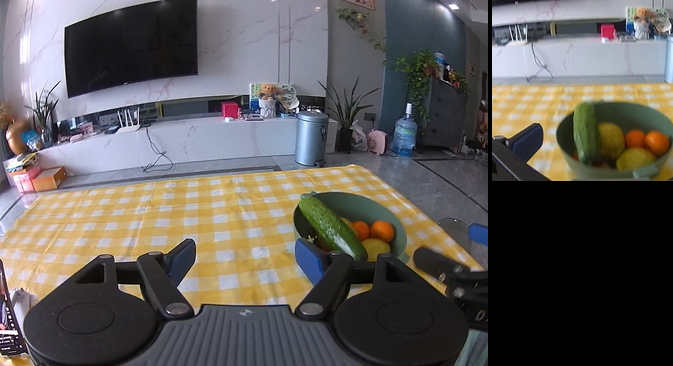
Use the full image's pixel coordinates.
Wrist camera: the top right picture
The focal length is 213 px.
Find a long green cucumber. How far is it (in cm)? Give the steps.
Position in the image: (585, 134)
Edge pixels: (573, 136), (598, 131)
Apparent size = sqrt((598 - 573)**2 + (136 - 131)**2) = 25 px
True size ~ 3.7 cm
Depth = focal length * true size / apparent size = 213 * 3.7 / 25 = 31.5 cm
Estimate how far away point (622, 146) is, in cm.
33.3
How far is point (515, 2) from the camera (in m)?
1.828
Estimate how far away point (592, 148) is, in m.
0.271
